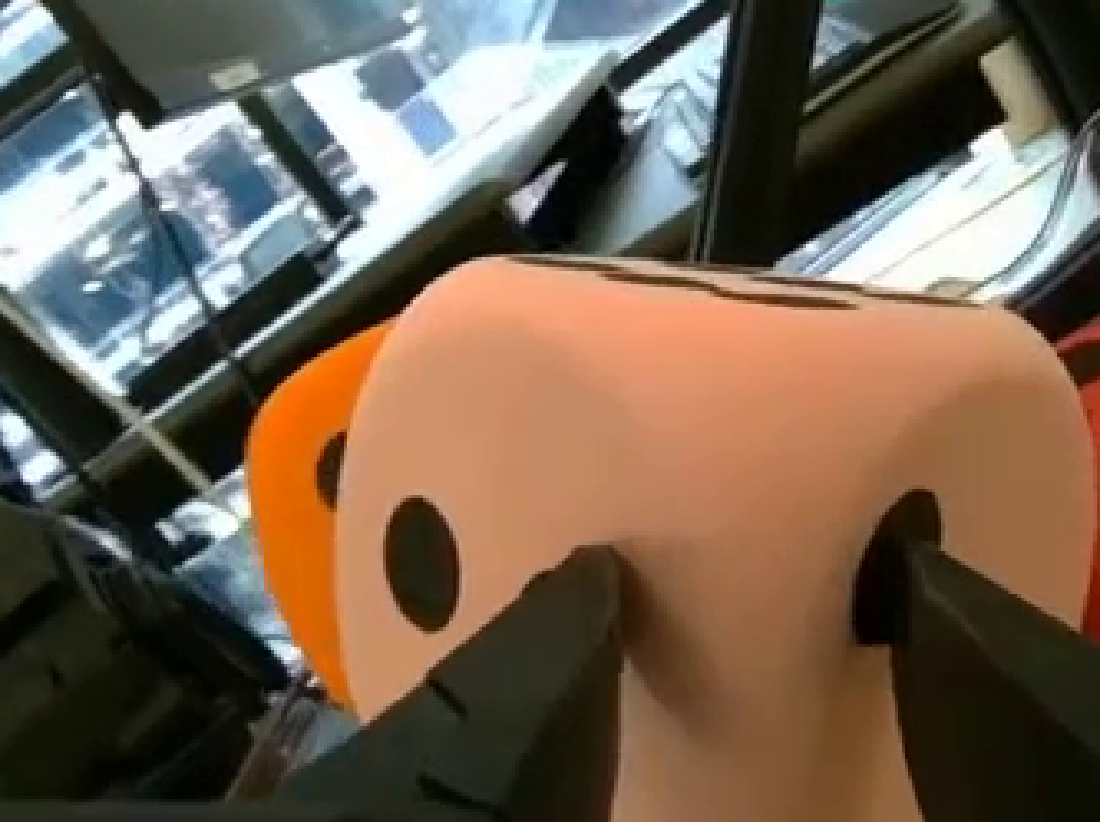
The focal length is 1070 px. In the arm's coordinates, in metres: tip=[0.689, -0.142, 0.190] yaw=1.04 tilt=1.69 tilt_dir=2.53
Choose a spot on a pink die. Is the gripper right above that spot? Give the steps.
Pink die: at (682, 414)
Going straight down, the gripper lands at: (743, 593)
Offset right in the image: about 0.005 m, ignoring height (the point only appears left of the landing spot because of the viewpoint)
Offset up in the image: about -0.001 m
Image right, in the arm's axes = (cos(yaw), sin(yaw)) = (cos(1.04), sin(1.04)) = (0.506, 0.862)
Image up, in the arm's axes = (-sin(yaw), cos(yaw)) = (-0.862, 0.506)
Move = offset right * image right + offset up * image up = 0.005 * (0.506, 0.862) + (-0.001) * (-0.862, 0.506) = (0.003, 0.004) m
New position = tip + move = (0.689, -0.142) + (0.003, 0.004) = (0.692, -0.138) m
Distance to move = sqrt(0.003^2 + 0.004^2) = 0.005 m
Lined up (within 0.02 m)? 0.005 < 0.02, so yes
